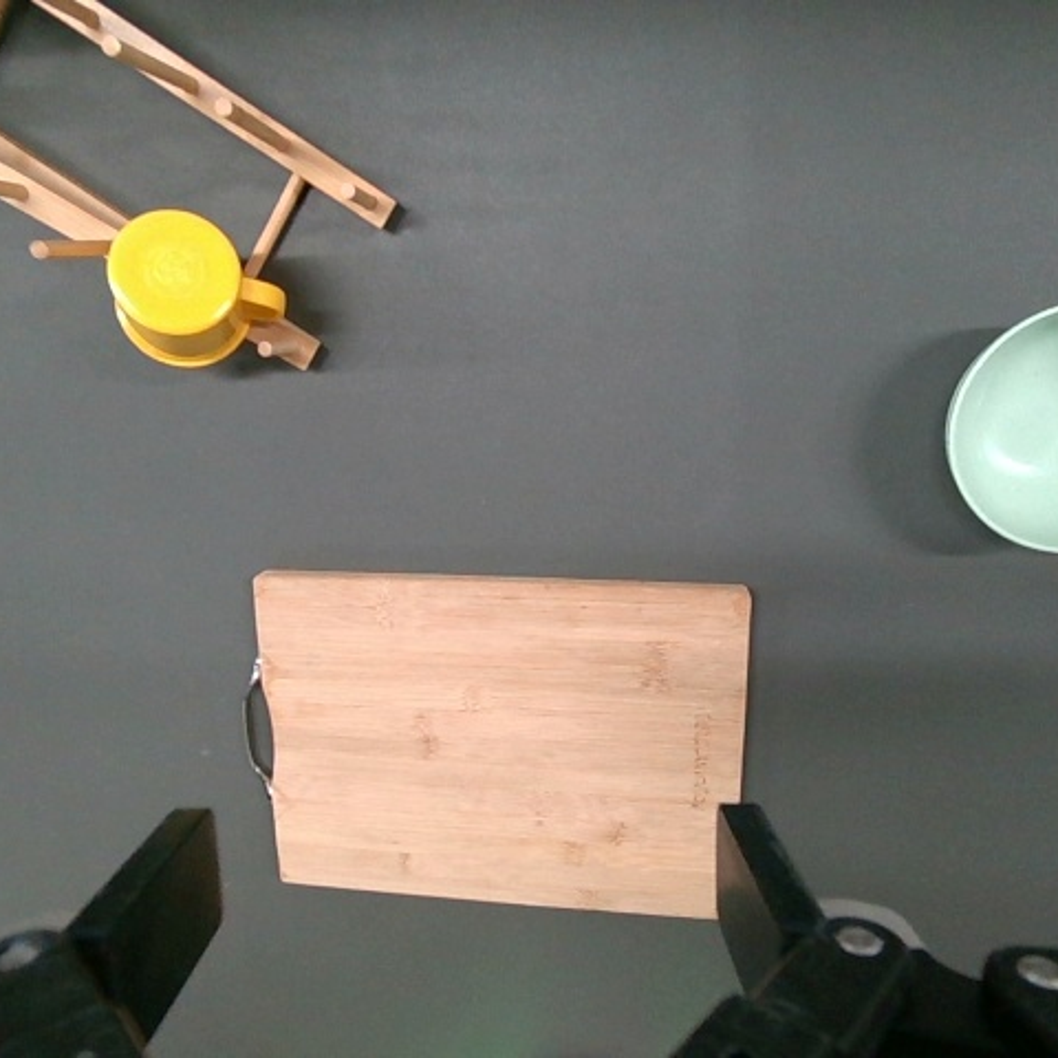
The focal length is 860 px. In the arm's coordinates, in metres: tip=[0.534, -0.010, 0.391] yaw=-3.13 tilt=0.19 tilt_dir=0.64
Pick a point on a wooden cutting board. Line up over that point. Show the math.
Wooden cutting board: pixel (505, 739)
Spot straight below the gripper: (603, 512)
Offset right in the picture ≈ -0.065 m
Offset up in the picture ≈ -0.155 m
Picture right, in the arm's axes = (cos(yaw), sin(yaw)) = (cos(-3.13), sin(-3.13)) = (-1.000, -0.012)
Picture up, in the arm's axes = (-sin(yaw), cos(yaw)) = (0.012, -1.000)
Move = offset right × picture right + offset up × picture up = -0.065 × (-1.000, -0.012) + (-0.155) × (0.012, -1.000) = (0.063, 0.156) m
Goal = tip + move = (0.534, -0.010) + (0.063, 0.156) = (0.597, 0.146) m
Length of the move = √(0.063² + 0.156²) = 0.168 m
Already lined up (within 0.02 m)? 0.168 ≥ 0.02, so no
